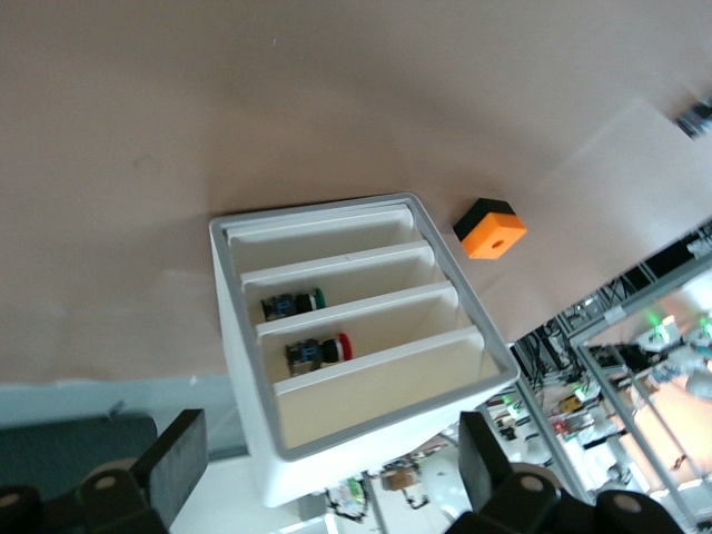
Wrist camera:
range offset point (71, 171) behind point (190, 26): 6.8 centimetres
point (367, 135) → point (188, 231) length: 24.7 centimetres
range point (19, 72) to point (130, 465): 34.9 centimetres
depth offset point (19, 72) relative to point (130, 465): 20.5 centimetres
point (188, 231) or point (183, 342) farther away: point (183, 342)
point (367, 135) depth (from camera): 50.0 centimetres
